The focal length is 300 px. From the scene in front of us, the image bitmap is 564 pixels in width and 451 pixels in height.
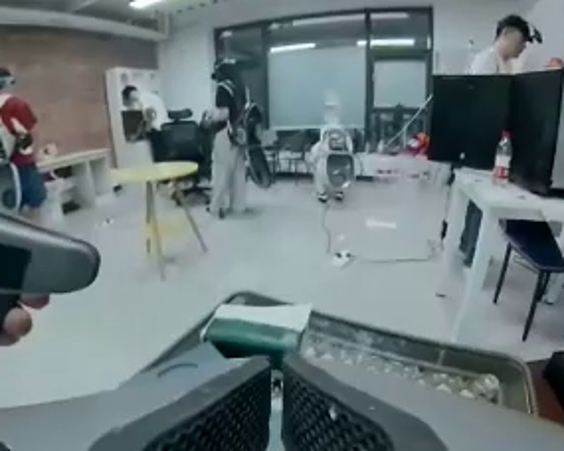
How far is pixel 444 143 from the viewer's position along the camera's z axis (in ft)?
4.587

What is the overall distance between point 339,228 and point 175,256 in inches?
57.52

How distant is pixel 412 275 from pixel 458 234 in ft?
1.496

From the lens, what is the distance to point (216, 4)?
4.121 metres

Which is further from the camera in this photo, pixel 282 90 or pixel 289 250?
pixel 282 90

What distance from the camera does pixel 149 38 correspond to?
4.321 metres

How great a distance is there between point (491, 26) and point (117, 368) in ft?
17.109

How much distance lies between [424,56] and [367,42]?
86.2 cm

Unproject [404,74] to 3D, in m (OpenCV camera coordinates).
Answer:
(1.821, -2.216, 3.925)

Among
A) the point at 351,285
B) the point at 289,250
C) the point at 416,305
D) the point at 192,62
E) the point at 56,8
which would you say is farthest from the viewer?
the point at 192,62

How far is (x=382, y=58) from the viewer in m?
3.940

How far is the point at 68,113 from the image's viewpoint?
341.1 centimetres

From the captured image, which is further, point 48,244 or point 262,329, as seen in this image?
point 262,329

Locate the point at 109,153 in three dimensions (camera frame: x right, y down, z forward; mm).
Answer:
(-2513, -1043, 3903)

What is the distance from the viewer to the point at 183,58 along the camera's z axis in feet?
15.212

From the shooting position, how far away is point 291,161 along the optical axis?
176.97 inches

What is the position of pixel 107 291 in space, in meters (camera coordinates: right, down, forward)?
(-1.183, 0.462, 1.838)

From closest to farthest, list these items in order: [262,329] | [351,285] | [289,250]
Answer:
[262,329] → [351,285] → [289,250]

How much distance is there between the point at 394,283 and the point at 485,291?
0.575 m

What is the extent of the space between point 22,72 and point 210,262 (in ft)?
11.476

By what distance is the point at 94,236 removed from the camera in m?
2.735

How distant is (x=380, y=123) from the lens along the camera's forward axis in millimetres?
4300

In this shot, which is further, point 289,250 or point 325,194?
point 325,194
